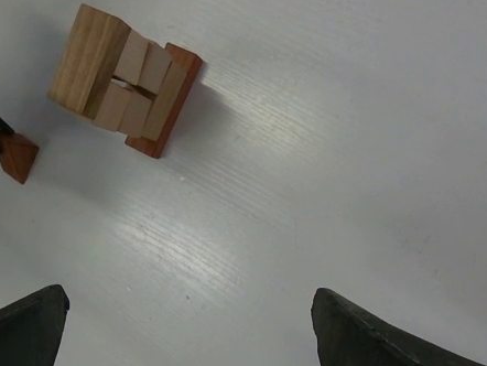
If the camera image is displayed rotated a half-turn, which side, right or left, would the tan block at (99, 34) be on relative to the reddish-brown block at (19, 151)?
=> left
Which of the tan block at (99, 34) or the reddish-brown block at (19, 151) could be slid right, as the camera sees it, without getting any closer to the other?
=> the tan block
Rotating the picture 90 degrees counterclockwise, which would sit farther right, the tan block at (99, 34) or the reddish-brown block at (19, 151)?
=> the reddish-brown block
If a torch held at the camera lights two identical objects, which ends up lit more weakly, the reddish-brown block at (19, 151) or the tan block at (99, 34)?
=> the reddish-brown block
